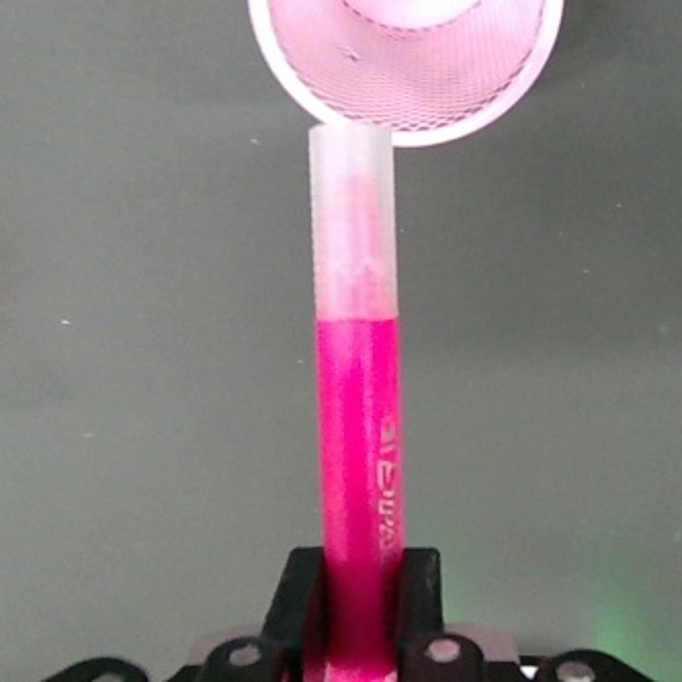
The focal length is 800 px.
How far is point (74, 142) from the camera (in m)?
0.361
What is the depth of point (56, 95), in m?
0.347
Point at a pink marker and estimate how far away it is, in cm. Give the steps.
Pixel: (353, 197)
Edge pixels: (321, 467), (401, 464)
Apparent span = √((401 - 321)² + (467 - 464)²) = 80 px
True span ≈ 1.5 cm
Depth = focal length · true span / apparent span = 800 · 1.5 / 80 = 15.0 cm
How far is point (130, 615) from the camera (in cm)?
61.7
